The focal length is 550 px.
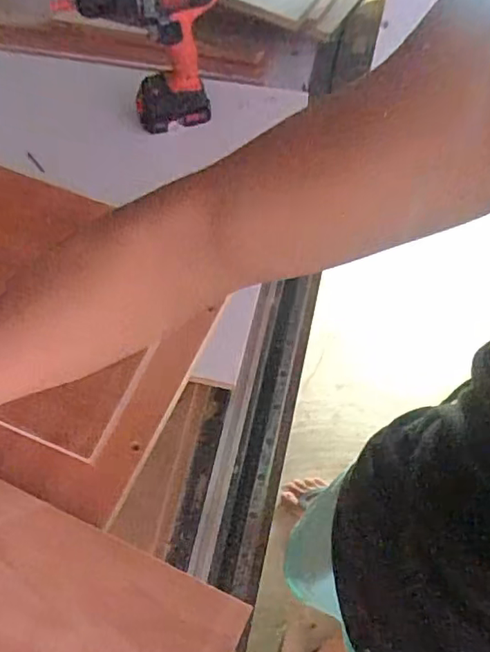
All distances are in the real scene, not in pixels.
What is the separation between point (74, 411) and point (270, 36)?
92.2 cm

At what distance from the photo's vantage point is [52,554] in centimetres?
45.6

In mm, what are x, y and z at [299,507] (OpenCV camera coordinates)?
(131, 458, 1311)

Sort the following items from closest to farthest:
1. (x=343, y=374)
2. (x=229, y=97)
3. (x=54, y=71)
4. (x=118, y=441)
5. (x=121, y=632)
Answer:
(x=121, y=632) < (x=118, y=441) < (x=229, y=97) < (x=54, y=71) < (x=343, y=374)

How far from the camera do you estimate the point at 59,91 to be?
1.16 m

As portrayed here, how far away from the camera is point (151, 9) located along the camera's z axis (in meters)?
0.83

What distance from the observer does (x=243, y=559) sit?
75.7 centimetres

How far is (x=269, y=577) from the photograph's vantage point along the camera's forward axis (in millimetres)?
1245

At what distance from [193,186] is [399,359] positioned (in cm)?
122.8

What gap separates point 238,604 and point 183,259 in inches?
11.76

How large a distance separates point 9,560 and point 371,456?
1.123ft

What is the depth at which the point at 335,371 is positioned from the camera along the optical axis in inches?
58.67

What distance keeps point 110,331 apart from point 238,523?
50.1cm

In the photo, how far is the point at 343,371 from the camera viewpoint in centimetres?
148.8

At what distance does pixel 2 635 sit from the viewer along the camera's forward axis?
419mm

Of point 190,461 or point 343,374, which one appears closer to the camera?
point 190,461

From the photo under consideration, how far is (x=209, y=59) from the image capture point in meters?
1.15

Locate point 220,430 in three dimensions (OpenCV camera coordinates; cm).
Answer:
(-3.8, 15.6, 77.0)

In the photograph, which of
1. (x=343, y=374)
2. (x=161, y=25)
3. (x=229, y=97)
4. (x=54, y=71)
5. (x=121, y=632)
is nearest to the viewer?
(x=121, y=632)

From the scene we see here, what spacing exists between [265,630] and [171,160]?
3.380 feet

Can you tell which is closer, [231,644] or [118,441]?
[231,644]

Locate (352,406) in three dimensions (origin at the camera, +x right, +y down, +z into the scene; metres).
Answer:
(0.280, 0.231, 1.479)
